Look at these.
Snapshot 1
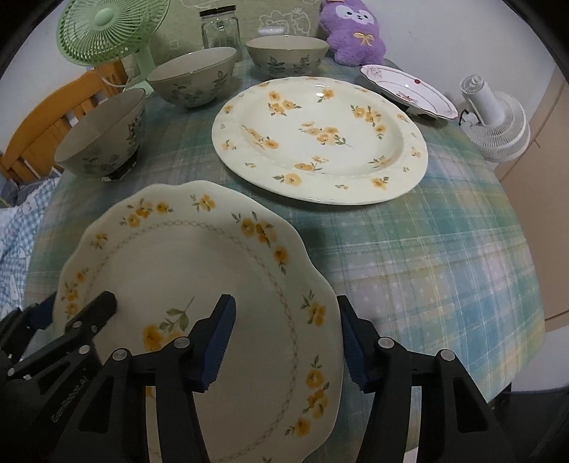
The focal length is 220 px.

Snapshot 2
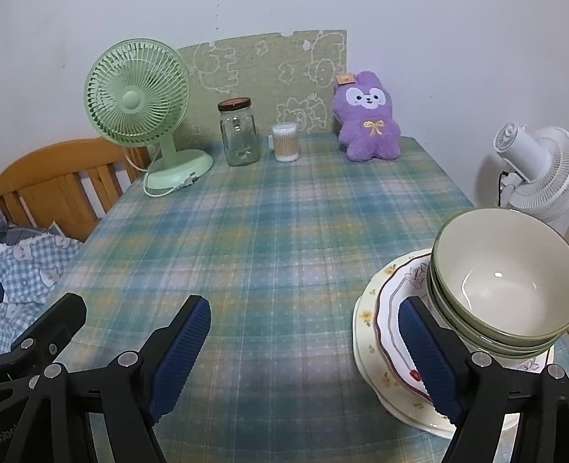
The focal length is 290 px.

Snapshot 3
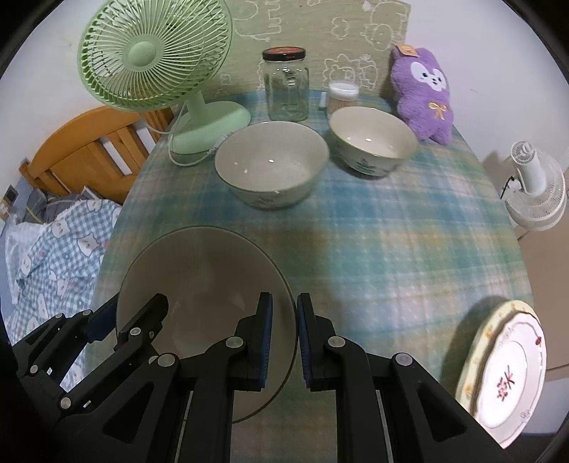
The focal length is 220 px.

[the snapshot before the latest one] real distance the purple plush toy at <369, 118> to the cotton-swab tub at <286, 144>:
183 mm.
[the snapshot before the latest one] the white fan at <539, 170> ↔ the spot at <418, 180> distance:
391 mm.
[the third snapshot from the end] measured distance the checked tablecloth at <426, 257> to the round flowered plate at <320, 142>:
144 mm.
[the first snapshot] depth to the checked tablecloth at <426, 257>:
152 mm.
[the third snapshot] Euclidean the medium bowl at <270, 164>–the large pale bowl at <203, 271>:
174 mm.
